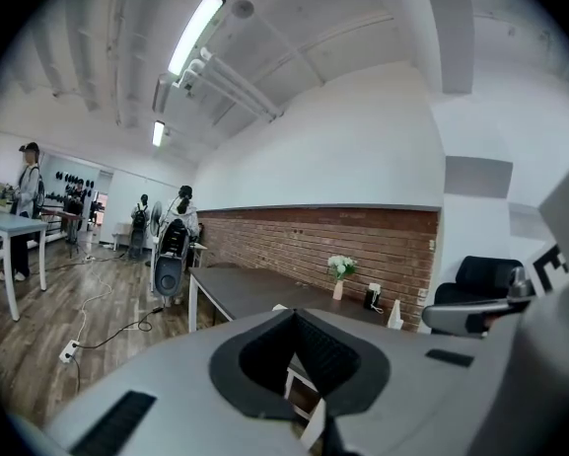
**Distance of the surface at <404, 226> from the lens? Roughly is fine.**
about 82 centimeters

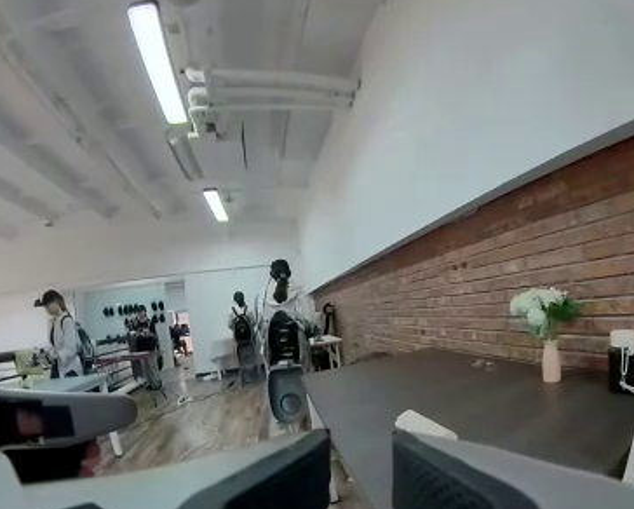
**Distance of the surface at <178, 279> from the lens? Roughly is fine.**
about 491 centimeters

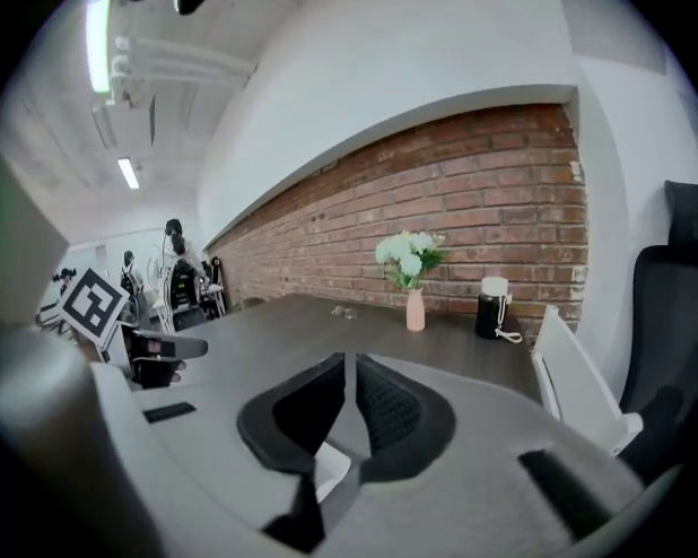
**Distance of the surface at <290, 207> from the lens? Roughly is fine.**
about 99 centimeters

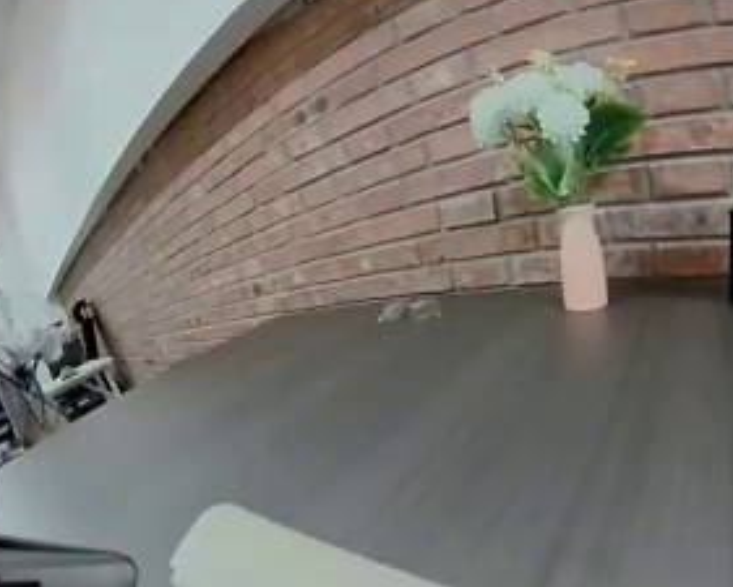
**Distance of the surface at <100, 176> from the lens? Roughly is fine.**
about 148 centimeters

